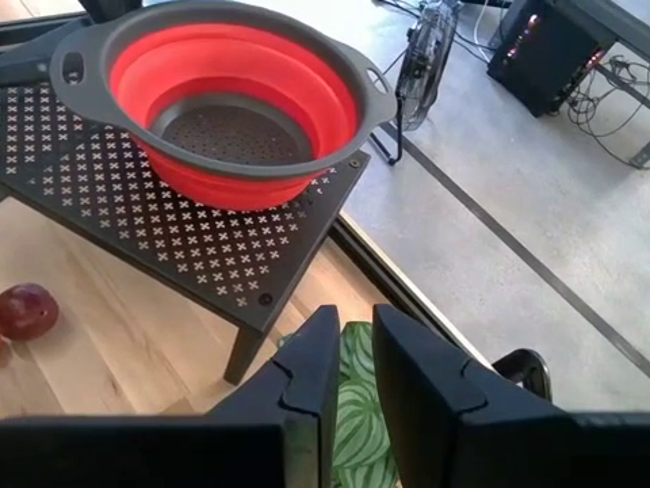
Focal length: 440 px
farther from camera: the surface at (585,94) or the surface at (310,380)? The surface at (585,94)
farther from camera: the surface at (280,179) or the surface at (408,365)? The surface at (280,179)
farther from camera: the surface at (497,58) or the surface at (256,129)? The surface at (497,58)
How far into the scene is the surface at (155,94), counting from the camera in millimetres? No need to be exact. 347 mm
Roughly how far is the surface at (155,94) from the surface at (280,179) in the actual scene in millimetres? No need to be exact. 154 mm
